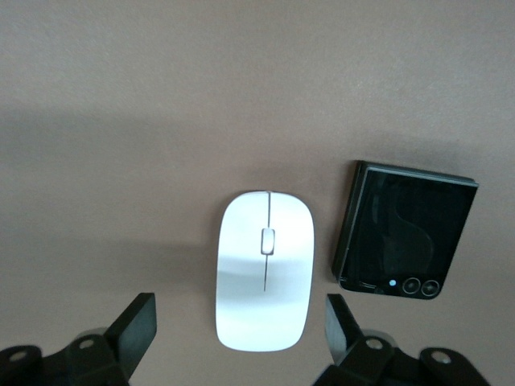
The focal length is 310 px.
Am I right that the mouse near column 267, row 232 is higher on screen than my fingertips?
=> yes
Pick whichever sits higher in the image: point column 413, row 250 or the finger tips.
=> point column 413, row 250
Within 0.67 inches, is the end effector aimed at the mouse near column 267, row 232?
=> no
